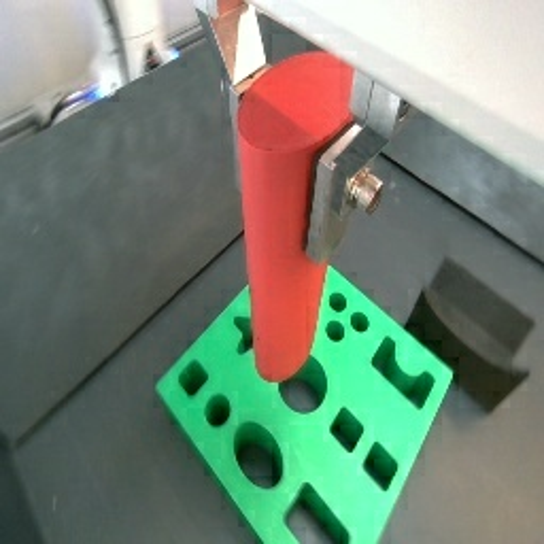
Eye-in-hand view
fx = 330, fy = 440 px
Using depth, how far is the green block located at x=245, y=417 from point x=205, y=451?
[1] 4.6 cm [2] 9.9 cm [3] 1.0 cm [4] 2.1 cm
1

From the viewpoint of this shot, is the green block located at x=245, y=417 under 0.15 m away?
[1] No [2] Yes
1

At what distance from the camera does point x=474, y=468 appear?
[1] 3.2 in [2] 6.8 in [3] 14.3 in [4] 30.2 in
3

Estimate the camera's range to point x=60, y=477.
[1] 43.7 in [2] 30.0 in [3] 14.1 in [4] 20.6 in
3

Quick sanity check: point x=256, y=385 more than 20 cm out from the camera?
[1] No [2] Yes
2

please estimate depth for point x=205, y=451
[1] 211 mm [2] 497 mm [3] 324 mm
3

